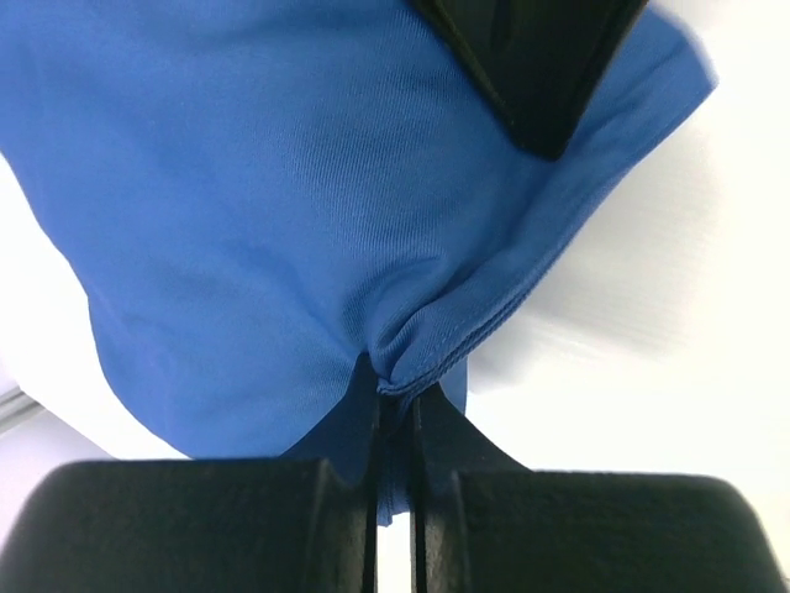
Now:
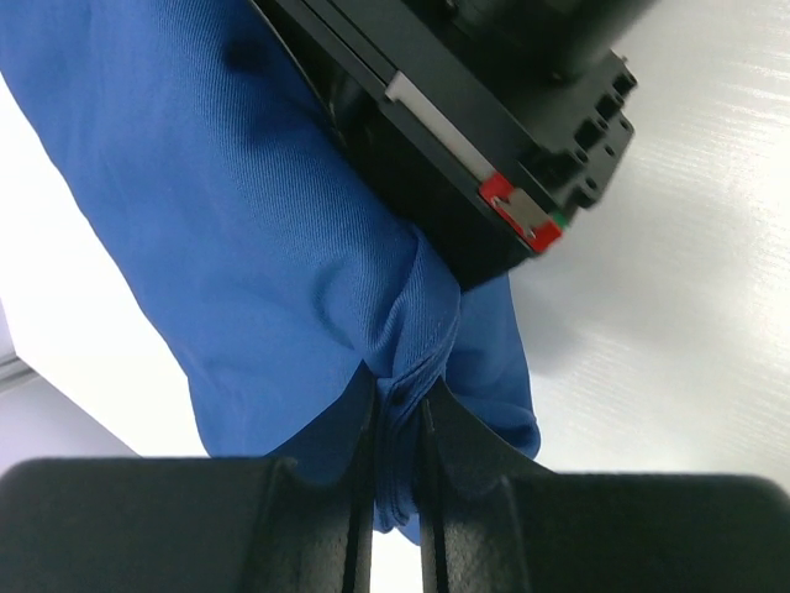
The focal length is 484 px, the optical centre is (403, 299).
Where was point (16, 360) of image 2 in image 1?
[21, 394]
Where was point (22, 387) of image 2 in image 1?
[30, 421]
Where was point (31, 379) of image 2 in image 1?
[38, 413]
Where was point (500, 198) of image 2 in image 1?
moved
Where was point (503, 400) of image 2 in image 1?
hidden
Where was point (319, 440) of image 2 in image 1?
on the gripper
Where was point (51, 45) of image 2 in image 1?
out of view
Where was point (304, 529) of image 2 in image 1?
on the gripper
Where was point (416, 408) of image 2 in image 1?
on the gripper
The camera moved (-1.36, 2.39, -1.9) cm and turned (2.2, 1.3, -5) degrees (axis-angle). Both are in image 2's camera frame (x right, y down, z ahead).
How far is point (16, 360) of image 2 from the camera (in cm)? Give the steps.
In image 1: (21, 394)
Lens distortion: small
Corrected for the turn = (21, 394) rotated by (-2.2, -1.3, 5) degrees = (-8, 380)
Shift in x = -8 - 16 = -24 px
Pixels from centre = -8 - 403 = -411 px
Depth = (focal length * move right - pixels from centre * move ahead) / shift = (484 * (-1.36) - (-411) * (-1.9)) / (-24) = (-658.24 - 780.9) / (-24) = -1439.14 / (-24) = 60.0 cm
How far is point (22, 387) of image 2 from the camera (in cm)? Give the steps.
In image 1: (30, 421)
Lens distortion: small
Corrected for the turn = (30, 421) rotated by (-2.2, -1.3, 5) degrees = (-2, 409)
Shift in x = -2 - 22 = -24 px
Pixels from centre = -2 - 403 = -405 px
Depth = (focal length * move right - pixels from centre * move ahead) / shift = (484 * (-1.36) - (-405) * (-1.9)) / (-24) = (-658.24 - 769.5) / (-24) = -1427.74 / (-24) = 59.5 cm
